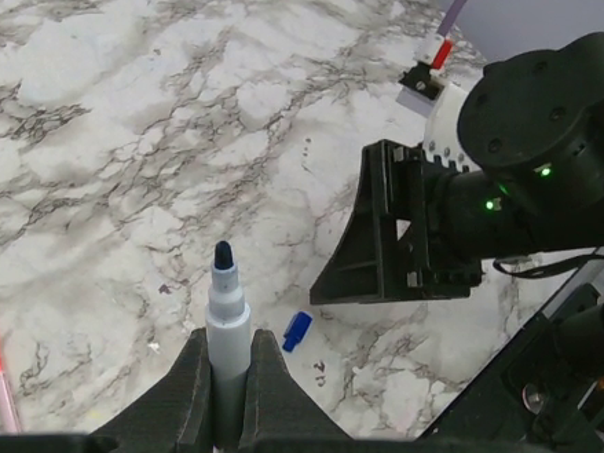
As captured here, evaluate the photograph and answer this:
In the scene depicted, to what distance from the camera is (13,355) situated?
0.326 m

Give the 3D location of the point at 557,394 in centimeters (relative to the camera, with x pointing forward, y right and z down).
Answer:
(51.2, 24.1, 15.9)

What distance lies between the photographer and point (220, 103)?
518 mm

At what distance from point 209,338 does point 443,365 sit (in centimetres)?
41.2

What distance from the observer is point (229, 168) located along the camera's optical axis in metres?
0.483

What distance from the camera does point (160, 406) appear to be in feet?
0.284

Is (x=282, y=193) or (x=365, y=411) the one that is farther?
(x=282, y=193)

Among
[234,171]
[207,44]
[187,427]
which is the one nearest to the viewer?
[187,427]

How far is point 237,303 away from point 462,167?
298mm

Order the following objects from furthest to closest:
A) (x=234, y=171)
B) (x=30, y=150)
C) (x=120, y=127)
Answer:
(x=234, y=171) > (x=120, y=127) > (x=30, y=150)

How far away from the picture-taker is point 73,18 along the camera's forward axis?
49.1 centimetres

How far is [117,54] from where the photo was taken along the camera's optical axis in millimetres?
492

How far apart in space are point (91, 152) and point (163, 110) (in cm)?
8.3

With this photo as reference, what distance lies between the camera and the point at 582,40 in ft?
0.786

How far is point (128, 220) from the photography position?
412mm

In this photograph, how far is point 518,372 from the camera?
506 millimetres

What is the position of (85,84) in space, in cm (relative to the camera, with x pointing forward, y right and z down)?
(45.9, -18.5, -12.1)

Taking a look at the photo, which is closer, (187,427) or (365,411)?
(187,427)

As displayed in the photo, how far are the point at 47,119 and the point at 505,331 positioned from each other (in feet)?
1.508

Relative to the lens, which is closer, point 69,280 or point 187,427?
point 187,427

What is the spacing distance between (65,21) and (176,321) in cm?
29.7

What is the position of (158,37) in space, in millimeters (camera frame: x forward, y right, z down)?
(526, -138, -181)

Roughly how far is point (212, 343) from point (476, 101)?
0.205 meters
